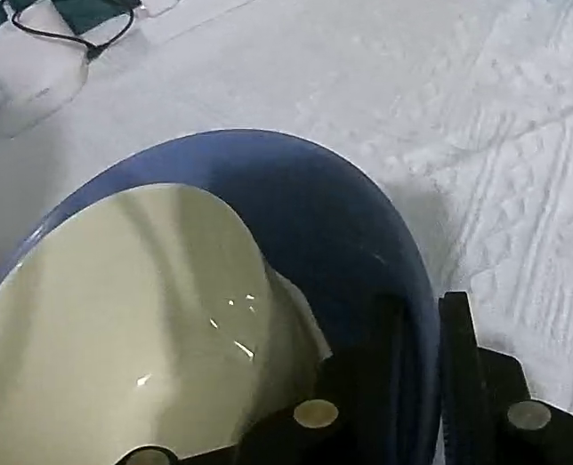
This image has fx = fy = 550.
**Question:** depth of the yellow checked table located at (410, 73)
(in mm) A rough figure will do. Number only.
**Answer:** No yellow checked table in view

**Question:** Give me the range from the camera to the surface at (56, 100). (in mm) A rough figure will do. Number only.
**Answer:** 445

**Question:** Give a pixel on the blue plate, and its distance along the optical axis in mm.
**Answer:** (282, 188), 161 mm

